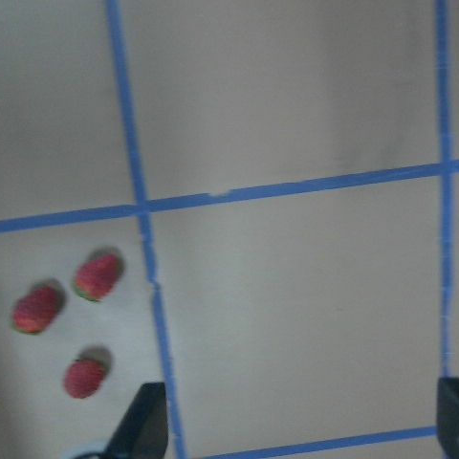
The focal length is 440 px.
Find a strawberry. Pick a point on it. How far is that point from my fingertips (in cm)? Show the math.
Where the fingertips would meet: pixel (299, 390), depth ~ 16.0 cm
Strawberry: pixel (97, 276), depth ~ 33.6 cm
Ahead = object depth - fingertip depth = 33.6 - 16.0 = 17.6 cm
Right of the fingertips ~ -14.0 cm
Down from the fingertips ~ -2.3 cm
Total distance = sqrt(ahead**2 + right**2 + down**2) = sqrt(17.6**2 + (-14.0)**2 + (-2.3)**2) = 22.6 cm
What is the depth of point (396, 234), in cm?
36.4
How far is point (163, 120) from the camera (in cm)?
33.8
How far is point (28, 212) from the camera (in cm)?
34.8
